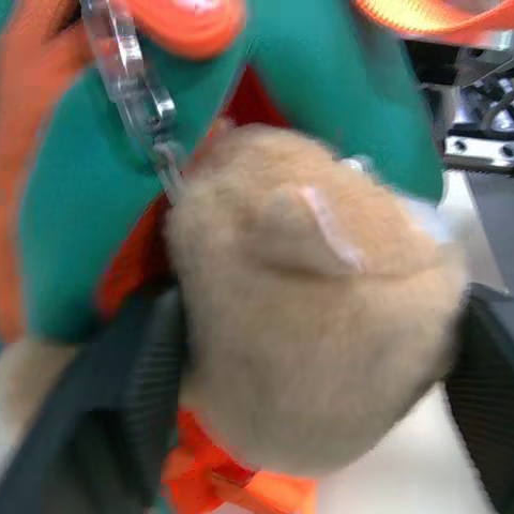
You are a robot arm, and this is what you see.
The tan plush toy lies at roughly 6.9 centimetres from the camera.
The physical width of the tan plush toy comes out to 5.6 centimetres.
